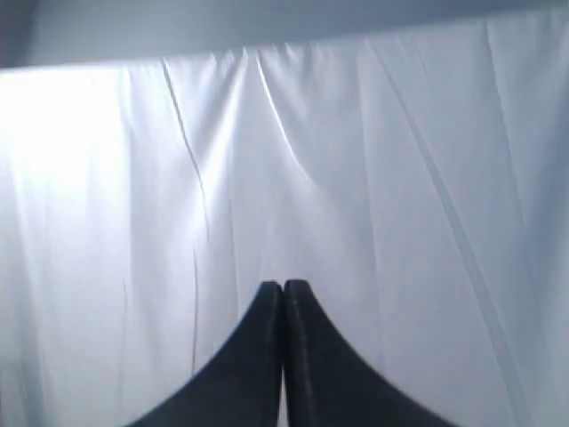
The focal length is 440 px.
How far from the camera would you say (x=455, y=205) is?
0.809 metres

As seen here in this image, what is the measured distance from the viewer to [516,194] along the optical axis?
79.0cm

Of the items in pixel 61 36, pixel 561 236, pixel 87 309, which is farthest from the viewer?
pixel 61 36

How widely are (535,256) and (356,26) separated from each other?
0.599 meters

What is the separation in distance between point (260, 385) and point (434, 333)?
2.586 ft

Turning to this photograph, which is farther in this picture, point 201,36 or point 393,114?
point 201,36

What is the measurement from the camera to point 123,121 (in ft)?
3.294

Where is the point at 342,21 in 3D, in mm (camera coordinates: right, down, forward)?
(135, -390, 996)

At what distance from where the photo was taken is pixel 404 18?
0.964m

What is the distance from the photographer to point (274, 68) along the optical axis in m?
0.943

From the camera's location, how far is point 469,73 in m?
0.847

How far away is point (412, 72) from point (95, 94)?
71.5 cm

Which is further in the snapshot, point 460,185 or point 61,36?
point 61,36

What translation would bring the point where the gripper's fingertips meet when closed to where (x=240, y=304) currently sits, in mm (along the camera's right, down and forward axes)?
(-83, 186, 745)

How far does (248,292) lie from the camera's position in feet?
2.841

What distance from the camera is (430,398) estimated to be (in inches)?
29.88

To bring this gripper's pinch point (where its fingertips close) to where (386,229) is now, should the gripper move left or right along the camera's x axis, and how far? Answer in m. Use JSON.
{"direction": "right", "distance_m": 0.196}

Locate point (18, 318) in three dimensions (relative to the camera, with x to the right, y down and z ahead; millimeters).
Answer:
(-594, 279, 992)

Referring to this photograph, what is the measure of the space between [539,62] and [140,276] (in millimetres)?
889

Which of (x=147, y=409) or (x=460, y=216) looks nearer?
(x=460, y=216)

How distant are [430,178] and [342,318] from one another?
12.17 inches

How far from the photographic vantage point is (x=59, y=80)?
106.7 centimetres

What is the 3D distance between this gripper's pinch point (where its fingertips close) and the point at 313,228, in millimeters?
741

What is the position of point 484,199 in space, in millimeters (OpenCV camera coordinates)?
(365, 10, 800)

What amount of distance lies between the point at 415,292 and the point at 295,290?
74.4 cm

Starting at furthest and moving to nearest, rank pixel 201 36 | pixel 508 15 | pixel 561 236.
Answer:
pixel 201 36 → pixel 508 15 → pixel 561 236

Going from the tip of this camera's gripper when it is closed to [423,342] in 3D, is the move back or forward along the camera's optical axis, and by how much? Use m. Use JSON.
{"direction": "forward", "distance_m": 0.659}
